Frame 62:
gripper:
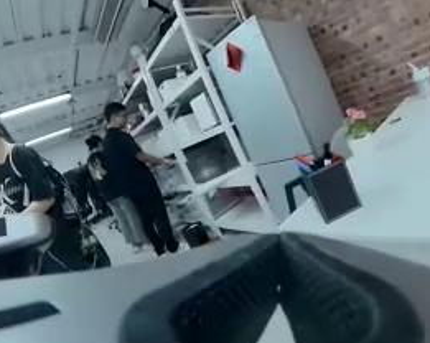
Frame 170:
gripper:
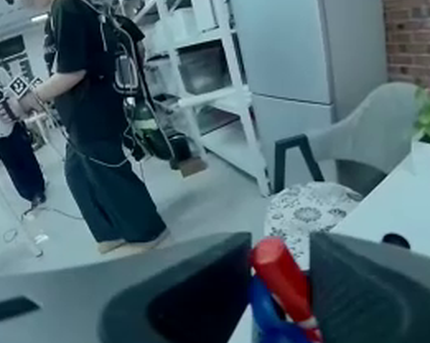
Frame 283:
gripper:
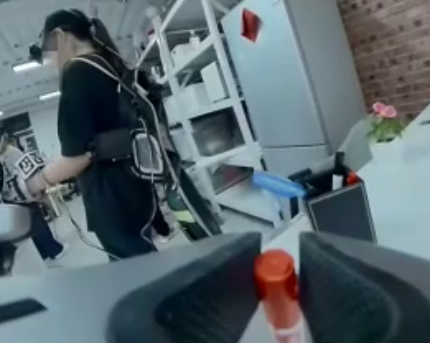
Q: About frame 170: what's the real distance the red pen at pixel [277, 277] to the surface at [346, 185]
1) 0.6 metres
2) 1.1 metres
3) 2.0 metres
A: 2
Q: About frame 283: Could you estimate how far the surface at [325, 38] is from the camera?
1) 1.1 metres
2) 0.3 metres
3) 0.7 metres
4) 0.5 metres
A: 1
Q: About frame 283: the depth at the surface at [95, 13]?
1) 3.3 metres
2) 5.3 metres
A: 1
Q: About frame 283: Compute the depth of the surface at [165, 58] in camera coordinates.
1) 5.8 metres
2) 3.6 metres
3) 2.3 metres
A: 3
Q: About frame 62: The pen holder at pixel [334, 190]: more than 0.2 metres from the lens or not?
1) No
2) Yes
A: 2
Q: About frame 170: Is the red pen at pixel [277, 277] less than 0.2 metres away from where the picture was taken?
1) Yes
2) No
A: 1
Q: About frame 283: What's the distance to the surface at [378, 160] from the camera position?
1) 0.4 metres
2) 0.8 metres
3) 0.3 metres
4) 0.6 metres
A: 4
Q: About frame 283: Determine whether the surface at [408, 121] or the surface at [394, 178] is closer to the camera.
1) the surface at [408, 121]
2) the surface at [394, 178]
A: 2
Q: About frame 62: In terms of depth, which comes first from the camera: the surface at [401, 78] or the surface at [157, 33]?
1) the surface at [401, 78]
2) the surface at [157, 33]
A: 1
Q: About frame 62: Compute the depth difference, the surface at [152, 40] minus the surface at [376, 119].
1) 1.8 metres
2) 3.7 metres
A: 1
